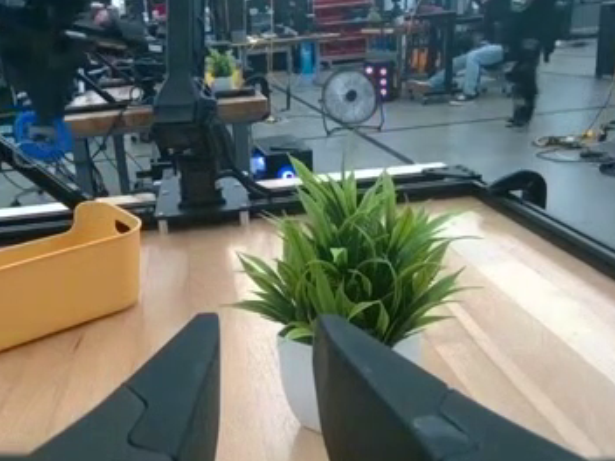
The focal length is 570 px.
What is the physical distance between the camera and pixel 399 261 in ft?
1.001

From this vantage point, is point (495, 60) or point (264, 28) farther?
point (495, 60)

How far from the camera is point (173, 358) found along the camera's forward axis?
80mm

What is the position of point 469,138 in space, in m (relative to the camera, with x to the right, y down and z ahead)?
(0.888, -0.512, 3.407)

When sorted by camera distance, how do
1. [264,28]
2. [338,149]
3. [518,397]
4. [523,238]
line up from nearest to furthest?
[518,397] < [523,238] < [338,149] < [264,28]

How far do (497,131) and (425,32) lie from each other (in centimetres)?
92.1

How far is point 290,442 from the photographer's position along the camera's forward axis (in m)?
0.336

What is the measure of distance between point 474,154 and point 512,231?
2.536 m

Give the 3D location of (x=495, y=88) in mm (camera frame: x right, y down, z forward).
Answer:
(1260, -971, 4187)

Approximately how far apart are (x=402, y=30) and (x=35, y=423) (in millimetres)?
3877

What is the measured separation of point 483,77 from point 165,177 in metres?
3.708

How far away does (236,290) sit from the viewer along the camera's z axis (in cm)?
53.6

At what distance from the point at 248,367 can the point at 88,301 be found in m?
0.170

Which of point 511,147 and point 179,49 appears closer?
point 179,49

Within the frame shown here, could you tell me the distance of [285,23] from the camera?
12.036 feet

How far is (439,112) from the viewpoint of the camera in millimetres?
4051

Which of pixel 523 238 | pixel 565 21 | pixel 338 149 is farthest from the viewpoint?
pixel 565 21

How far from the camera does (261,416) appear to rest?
35.8 cm

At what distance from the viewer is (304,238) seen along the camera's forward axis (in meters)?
0.309

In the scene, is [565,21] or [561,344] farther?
[565,21]

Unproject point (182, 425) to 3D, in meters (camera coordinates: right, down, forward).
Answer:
(-0.014, 0.022, 0.062)

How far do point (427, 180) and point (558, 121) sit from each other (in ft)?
10.396

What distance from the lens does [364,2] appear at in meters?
3.790
